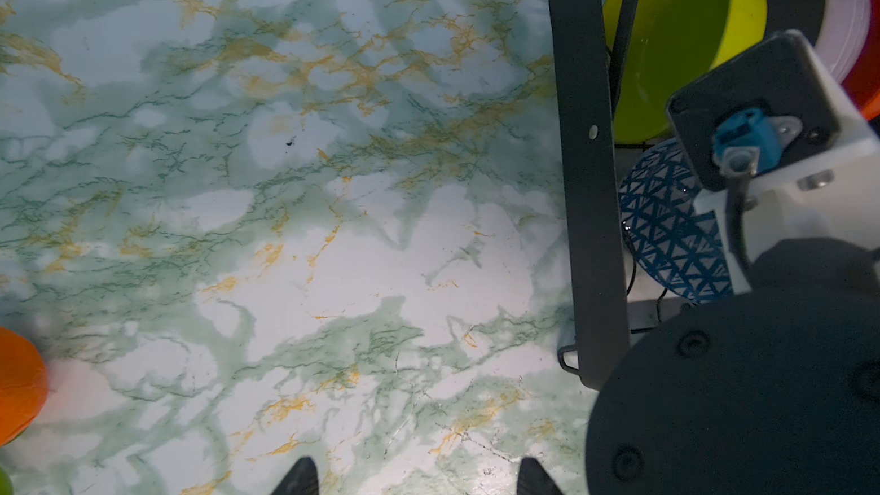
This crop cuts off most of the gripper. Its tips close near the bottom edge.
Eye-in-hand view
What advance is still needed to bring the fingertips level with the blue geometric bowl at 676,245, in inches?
6.7 inches.
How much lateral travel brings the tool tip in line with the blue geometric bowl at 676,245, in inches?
Right by 7.1 inches.
